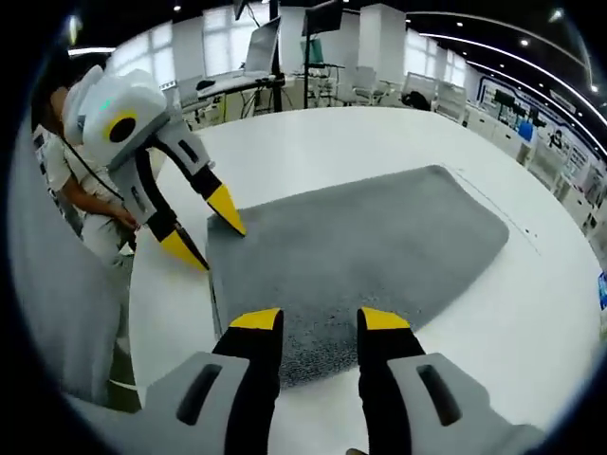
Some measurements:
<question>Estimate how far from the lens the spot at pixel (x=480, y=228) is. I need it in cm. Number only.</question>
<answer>20.3</answer>
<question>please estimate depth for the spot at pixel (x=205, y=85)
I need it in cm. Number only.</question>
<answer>61.3</answer>
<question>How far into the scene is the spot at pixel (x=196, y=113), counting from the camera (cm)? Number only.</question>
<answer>259.9</answer>
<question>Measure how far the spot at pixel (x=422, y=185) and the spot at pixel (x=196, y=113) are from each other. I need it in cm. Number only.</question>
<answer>364.4</answer>
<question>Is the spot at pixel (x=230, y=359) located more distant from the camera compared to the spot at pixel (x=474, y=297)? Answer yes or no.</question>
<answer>No</answer>
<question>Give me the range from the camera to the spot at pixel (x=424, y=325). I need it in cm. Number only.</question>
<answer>13.5</answer>
